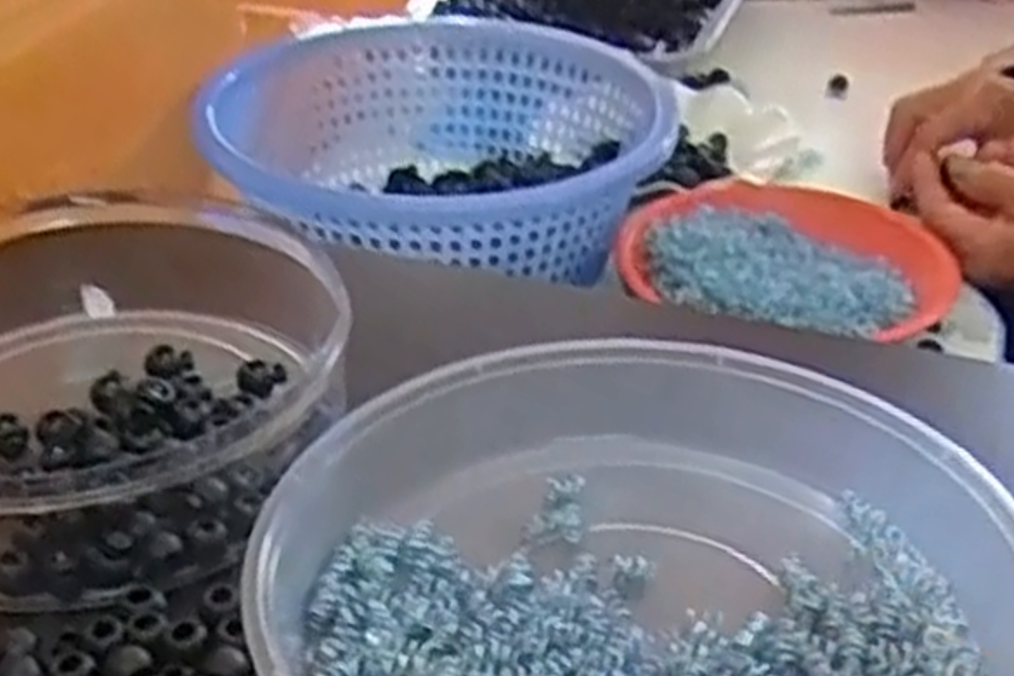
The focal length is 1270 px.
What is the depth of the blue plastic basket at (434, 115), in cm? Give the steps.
Edges: (196, 94), (662, 167)
Actual span: about 28.6 cm
Span in the image = sqrt((662 - 196)^2 + (167 - 94)^2) = 472 px
Depth = focal length * actual span / span in the image = 1270 * 28.6 / 472 = 77.0 cm
